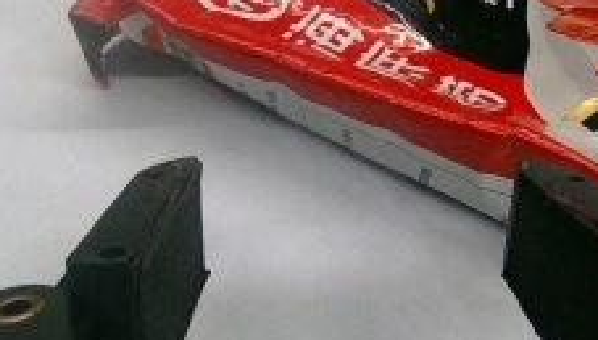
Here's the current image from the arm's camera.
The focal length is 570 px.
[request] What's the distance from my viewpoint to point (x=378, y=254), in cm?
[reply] Around 14 centimeters.
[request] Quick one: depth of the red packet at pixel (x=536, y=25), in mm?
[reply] Around 164 millimeters.
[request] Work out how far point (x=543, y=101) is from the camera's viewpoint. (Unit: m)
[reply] Around 0.14 meters.
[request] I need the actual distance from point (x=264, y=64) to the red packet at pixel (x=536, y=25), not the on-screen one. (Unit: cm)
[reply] Around 8 centimeters.
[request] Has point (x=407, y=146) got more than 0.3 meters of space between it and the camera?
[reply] No.
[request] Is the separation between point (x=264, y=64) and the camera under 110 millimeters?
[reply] No.
